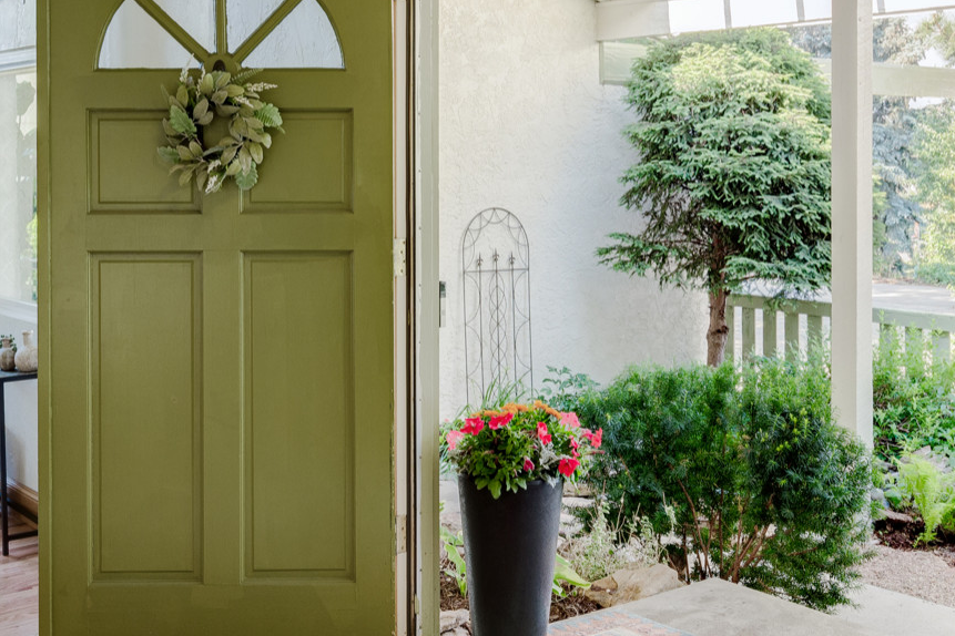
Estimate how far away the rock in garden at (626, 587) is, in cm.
476.6
